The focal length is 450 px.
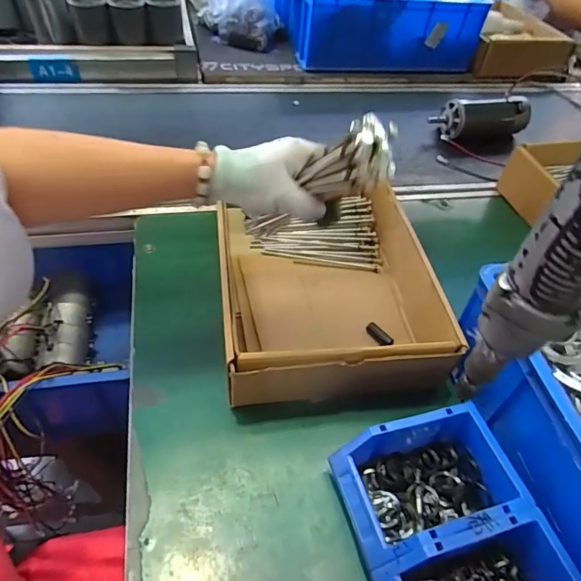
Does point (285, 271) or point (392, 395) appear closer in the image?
point (392, 395)

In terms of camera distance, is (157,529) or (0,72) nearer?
(157,529)

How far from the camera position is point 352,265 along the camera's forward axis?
2.233 ft

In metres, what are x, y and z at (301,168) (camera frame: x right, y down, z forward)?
(0.010, -0.109, 0.400)

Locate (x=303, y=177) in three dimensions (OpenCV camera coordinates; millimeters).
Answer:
(11, -102, 401)

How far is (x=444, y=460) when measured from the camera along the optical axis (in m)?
0.485

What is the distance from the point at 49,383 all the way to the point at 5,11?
1.034 metres

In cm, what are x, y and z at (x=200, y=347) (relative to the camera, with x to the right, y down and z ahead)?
(-11.2, 7.1, 55.8)

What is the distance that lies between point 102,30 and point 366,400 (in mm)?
1033

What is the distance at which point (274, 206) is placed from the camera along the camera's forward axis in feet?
1.327

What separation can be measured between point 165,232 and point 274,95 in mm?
561

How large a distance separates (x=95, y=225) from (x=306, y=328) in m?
0.389

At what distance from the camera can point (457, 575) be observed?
42.1 cm

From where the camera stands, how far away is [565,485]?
432 mm

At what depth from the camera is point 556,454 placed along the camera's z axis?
17.54 inches

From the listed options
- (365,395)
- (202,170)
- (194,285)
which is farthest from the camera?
(194,285)

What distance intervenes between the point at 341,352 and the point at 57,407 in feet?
1.508

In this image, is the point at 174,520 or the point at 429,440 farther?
the point at 429,440

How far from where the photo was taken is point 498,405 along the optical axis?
0.493m

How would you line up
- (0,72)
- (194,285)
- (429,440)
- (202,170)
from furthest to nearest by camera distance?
(0,72)
(194,285)
(429,440)
(202,170)

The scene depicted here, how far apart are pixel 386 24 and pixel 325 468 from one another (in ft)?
3.477

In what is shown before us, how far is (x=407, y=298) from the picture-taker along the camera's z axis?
58.3cm

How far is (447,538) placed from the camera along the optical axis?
0.382m
